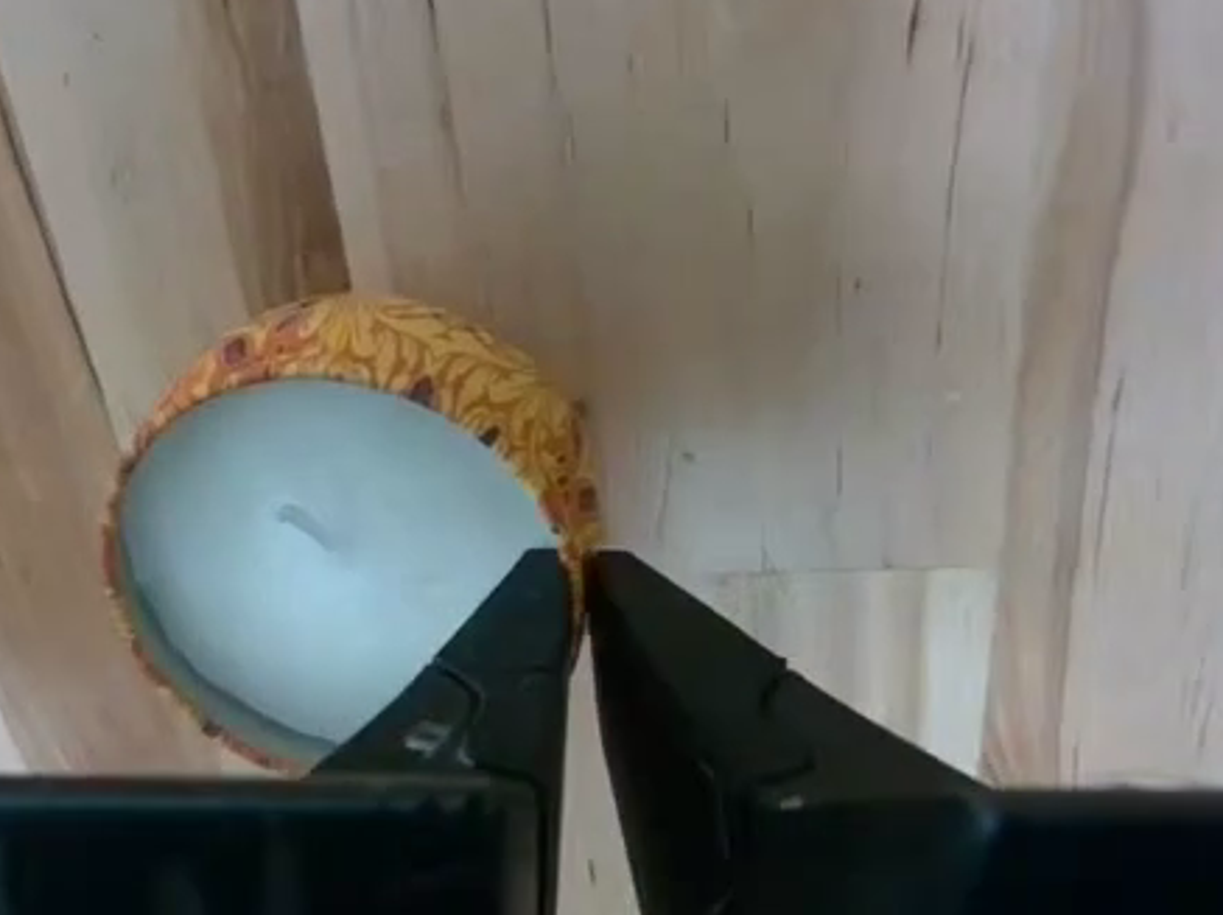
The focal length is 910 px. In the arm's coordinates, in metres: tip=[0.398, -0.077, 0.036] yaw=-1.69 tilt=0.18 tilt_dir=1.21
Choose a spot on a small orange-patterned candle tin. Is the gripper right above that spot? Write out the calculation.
Small orange-patterned candle tin: at (342, 524)
Going straight down, the gripper lands at: (597, 515)
Offset right in the picture: about -0.033 m
Offset up in the picture: about 0.006 m
Picture right, in the arm's axes = (cos(yaw), sin(yaw)) = (cos(-1.69), sin(-1.69)) = (-0.119, -0.993)
Picture up, in the arm's axes = (-sin(yaw), cos(yaw)) = (0.993, -0.119)
Move = offset right * picture right + offset up * picture up = -0.033 * (-0.119, -0.993) + 0.006 * (0.993, -0.119) = (0.010, 0.032) m
Goal = tip + move = (0.398, -0.077) + (0.010, 0.032) = (0.408, -0.045) m
Distance to move = sqrt(0.010^2 + 0.032^2) = 0.034 m
Lined up (within 0.02 m)? 0.034 >= 0.02, so no
